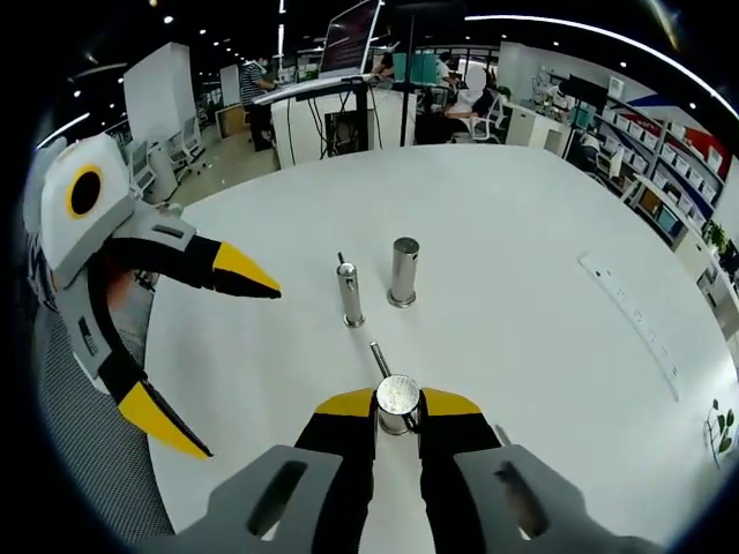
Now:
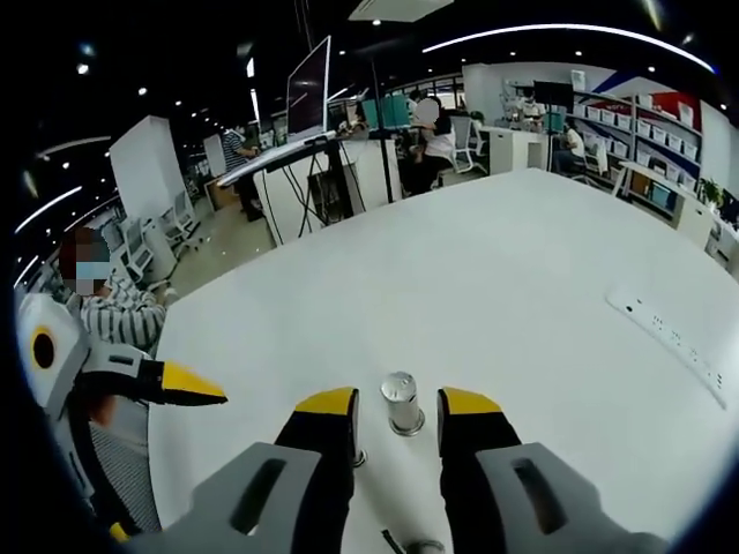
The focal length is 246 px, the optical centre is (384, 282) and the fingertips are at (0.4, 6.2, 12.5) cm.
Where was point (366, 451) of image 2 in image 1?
[365, 314]
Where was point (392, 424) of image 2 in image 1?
[389, 295]
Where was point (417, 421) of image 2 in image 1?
[410, 296]
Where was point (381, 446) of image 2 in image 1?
[379, 314]
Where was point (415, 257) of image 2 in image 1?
[423, 190]
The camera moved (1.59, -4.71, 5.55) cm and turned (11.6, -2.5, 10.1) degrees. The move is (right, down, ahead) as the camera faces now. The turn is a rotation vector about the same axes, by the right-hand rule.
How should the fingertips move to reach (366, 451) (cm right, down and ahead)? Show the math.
In image 1: (365, 314)
Lens distortion: too large to triangulate
Depth by eye: about 14.6 cm
Right of the camera: about -1.3 cm
Down from the camera: about 12.2 cm
Offset = (right, down, depth) - fingertips = (-1.3, 12.2, 14.6) - (0.4, 6.2, 12.5) = (-1.7, 6.0, 2.1) cm
Would the fingertips close on that exact spot? no
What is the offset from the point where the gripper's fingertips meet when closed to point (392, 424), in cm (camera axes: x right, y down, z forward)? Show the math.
In image 1: (389, 295)
Lens distortion: too large to triangulate
Depth by eye: about 15.9 cm
Right of the camera: about 0.6 cm
Down from the camera: about 10.4 cm
Offset = (right, down, depth) - fingertips = (0.6, 10.4, 15.9) - (0.4, 6.2, 12.5) = (0.2, 4.2, 3.4) cm
Would the fingertips close on that exact spot? no
